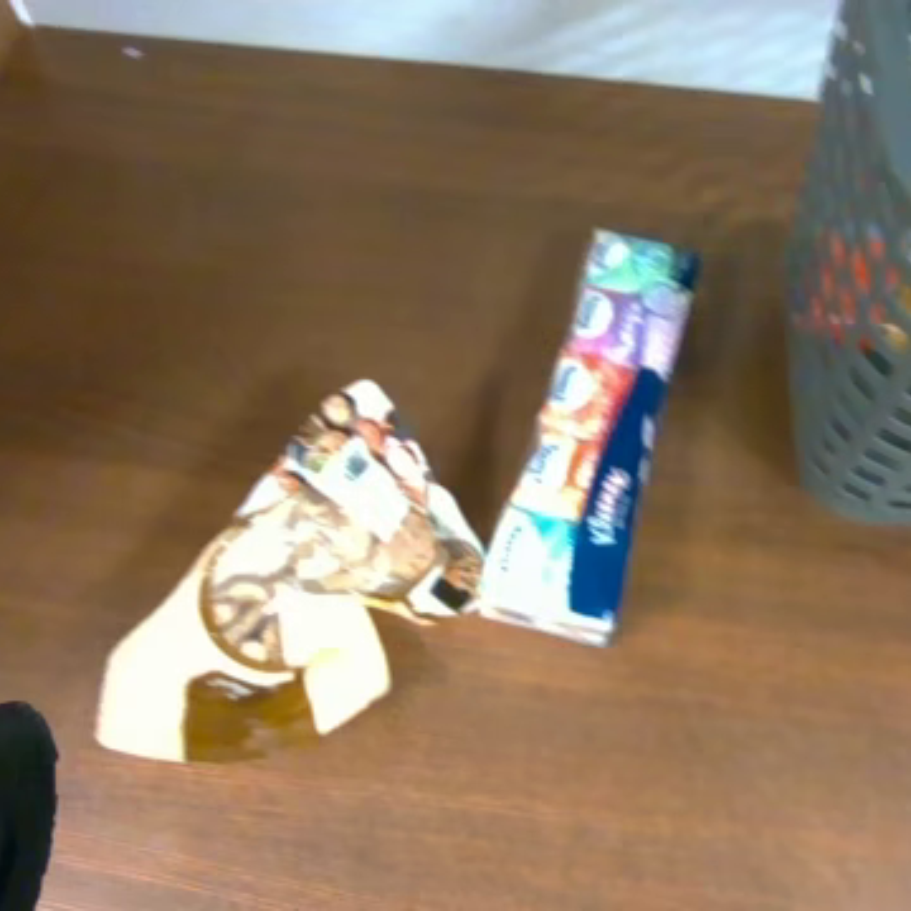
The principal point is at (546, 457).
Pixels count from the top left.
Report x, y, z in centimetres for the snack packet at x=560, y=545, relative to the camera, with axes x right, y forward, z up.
(0.9, 44.0, -4.6)
